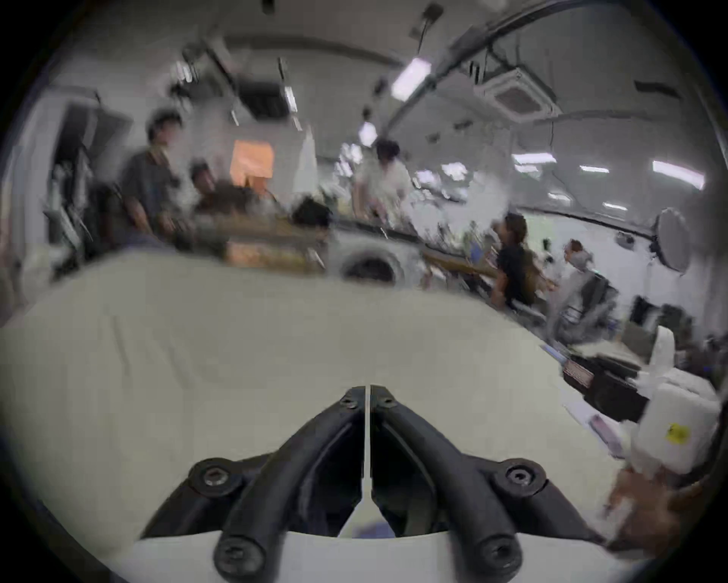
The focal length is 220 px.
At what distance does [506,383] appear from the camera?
43.5 centimetres

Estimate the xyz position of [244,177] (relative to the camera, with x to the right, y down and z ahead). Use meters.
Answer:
(-3.248, -3.120, 4.737)

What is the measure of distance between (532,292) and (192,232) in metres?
2.246

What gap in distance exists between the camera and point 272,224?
105.9 cm

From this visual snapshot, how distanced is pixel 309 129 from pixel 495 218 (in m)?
6.016

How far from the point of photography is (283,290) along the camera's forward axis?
27.91 inches

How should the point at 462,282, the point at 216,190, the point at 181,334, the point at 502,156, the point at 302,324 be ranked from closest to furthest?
the point at 181,334, the point at 302,324, the point at 216,190, the point at 462,282, the point at 502,156

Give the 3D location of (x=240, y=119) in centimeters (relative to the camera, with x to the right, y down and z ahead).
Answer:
(-334.3, -467.5, 397.5)

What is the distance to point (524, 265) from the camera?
1196mm

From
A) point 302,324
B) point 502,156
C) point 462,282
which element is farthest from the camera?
point 502,156

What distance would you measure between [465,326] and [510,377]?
0.305 m

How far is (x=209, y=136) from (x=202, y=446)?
20.835ft

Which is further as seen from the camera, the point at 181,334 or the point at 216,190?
the point at 216,190

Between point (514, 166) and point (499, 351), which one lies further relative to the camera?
point (514, 166)

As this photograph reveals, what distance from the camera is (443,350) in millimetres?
550

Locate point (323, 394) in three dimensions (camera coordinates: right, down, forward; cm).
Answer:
(-6.7, 16.7, 32.6)

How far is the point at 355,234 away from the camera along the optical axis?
4.059 ft

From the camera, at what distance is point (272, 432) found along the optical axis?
23.2 cm

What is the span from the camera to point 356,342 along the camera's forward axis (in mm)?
502

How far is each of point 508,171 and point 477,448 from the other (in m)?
7.668

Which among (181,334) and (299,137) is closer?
(181,334)

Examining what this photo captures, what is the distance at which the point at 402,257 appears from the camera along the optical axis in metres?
1.349

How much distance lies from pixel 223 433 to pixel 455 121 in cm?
875.1
